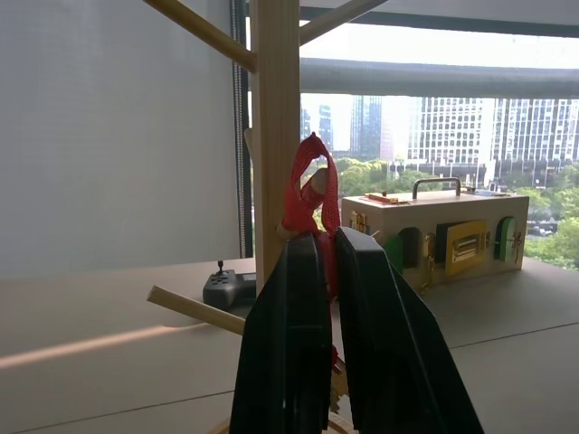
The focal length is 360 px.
What's the camera's distance to point x=352, y=277 (inches)? Roughly is fine. 3
What's the camera's distance to point x=117, y=334 (inches)? Roughly is fine. 16
What's the camera's distance to point x=327, y=234 (inches)? Roughly is fine. 4
